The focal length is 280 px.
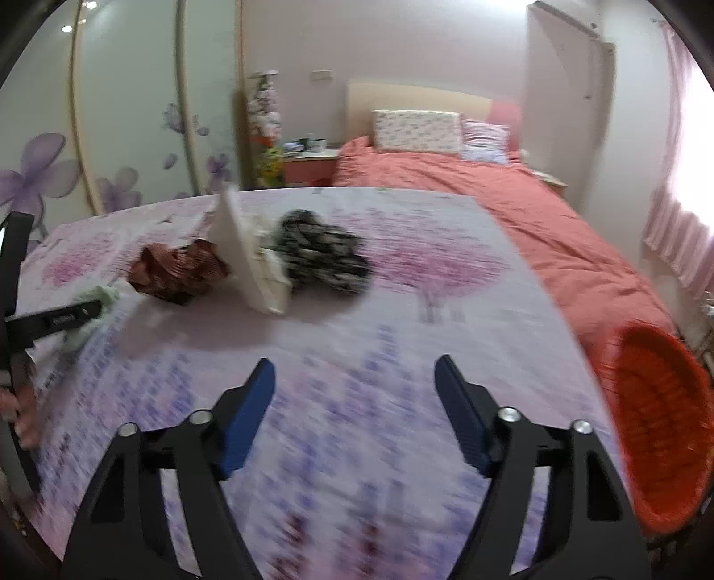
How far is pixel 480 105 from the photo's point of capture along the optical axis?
1751 millimetres

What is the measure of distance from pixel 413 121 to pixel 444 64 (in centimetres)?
66.7

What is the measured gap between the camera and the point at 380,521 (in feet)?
0.358

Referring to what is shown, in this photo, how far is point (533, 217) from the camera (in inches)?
43.43

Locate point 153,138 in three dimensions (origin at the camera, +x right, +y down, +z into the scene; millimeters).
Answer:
(-1032, -768, 942)

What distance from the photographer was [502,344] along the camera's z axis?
0.204 metres

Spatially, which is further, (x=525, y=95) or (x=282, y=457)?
(x=525, y=95)

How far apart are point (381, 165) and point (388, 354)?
1.520m

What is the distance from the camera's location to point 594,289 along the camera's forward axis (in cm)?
66.9

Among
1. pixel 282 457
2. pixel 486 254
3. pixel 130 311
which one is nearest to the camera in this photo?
pixel 282 457

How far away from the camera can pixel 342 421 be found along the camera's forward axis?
0.521ft

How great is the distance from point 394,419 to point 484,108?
2.499m

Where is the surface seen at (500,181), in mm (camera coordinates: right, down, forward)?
(903, -692, 1480)

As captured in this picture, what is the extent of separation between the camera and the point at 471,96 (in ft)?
5.634

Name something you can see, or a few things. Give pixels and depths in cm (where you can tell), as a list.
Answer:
- crumpled reddish-brown woven cloth [179,273]: 18.8 cm
- orange-red woven basket [660,429]

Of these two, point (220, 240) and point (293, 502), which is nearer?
point (293, 502)

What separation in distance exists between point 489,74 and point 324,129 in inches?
60.93

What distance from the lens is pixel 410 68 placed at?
5.423 feet
